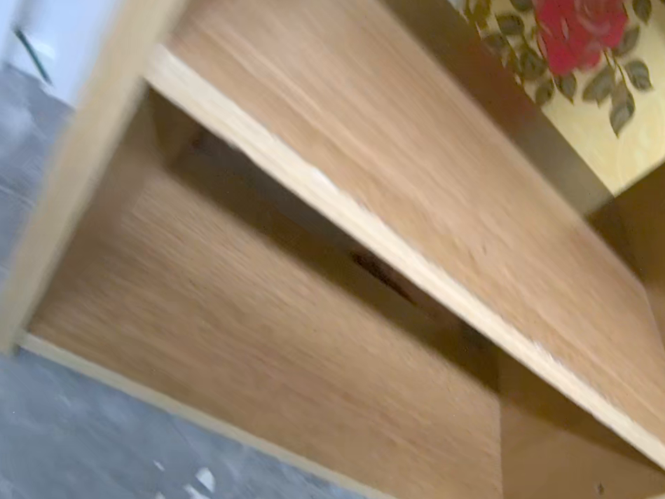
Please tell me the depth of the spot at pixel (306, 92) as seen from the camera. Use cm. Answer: Roughly 16.7 centimetres.
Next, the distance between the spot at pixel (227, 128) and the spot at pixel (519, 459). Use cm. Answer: Roughly 30.8 centimetres in a straight line.
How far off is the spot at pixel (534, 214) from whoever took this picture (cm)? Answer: Looks like 24.0 centimetres.
